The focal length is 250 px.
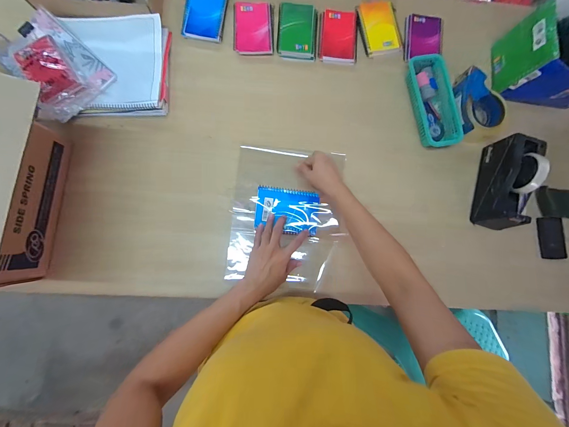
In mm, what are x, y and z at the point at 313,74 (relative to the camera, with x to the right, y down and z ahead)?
(76, -366, 666)

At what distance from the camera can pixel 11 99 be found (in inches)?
12.88

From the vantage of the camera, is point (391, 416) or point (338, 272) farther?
point (338, 272)

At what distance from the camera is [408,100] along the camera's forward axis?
0.681m

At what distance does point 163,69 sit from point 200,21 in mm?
152

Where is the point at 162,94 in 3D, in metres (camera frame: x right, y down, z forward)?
(-0.286, -0.278, 0.591)

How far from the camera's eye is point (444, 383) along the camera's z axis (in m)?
0.236

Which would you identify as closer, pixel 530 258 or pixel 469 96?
pixel 469 96

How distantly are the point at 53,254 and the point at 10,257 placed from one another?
0.092 meters

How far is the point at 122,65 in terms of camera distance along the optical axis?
1.948 feet

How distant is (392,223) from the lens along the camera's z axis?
2.406ft

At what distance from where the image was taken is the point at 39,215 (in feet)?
1.684

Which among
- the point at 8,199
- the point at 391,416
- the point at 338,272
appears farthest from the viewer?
the point at 338,272

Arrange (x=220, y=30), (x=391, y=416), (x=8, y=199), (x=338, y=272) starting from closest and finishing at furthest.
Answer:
(x=391, y=416)
(x=8, y=199)
(x=338, y=272)
(x=220, y=30)

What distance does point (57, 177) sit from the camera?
0.548 metres

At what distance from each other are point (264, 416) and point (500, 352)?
1095 millimetres

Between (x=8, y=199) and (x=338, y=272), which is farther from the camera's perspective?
(x=338, y=272)

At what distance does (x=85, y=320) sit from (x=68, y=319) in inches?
3.51

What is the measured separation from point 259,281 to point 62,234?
46.8 cm

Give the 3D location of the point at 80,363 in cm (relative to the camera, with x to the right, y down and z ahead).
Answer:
(-128.6, 94.7, 159.6)

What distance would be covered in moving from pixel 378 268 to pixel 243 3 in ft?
2.366

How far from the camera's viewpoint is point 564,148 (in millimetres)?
715

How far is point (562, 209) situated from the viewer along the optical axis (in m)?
0.649
